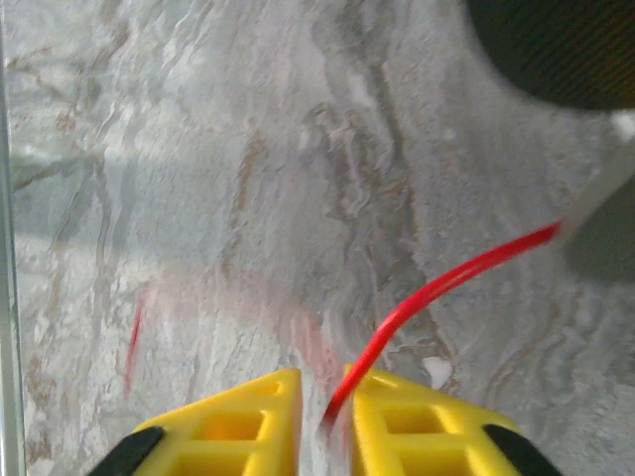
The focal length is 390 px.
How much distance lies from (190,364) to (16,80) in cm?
32.1

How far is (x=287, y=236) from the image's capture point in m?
0.296

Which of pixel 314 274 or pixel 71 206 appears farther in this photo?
pixel 71 206

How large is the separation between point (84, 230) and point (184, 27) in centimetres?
20.9

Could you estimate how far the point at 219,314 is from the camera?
0.933 ft

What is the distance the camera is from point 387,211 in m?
0.294

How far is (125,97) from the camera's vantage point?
347 millimetres

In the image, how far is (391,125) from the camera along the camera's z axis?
31.4 cm

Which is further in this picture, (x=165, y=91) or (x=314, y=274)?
(x=165, y=91)

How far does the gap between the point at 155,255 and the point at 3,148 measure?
186 millimetres

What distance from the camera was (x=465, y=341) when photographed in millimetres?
263

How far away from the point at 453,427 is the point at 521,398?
0.752 ft

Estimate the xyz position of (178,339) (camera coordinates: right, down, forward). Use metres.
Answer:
(-0.103, 0.074, 0.282)

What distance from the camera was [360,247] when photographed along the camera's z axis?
289 millimetres

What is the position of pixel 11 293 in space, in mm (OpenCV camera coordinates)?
(-244, 43, 305)

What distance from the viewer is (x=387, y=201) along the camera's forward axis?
0.296 m

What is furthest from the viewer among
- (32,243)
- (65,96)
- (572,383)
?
(65,96)

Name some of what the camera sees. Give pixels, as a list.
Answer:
- red cable [436, 293]
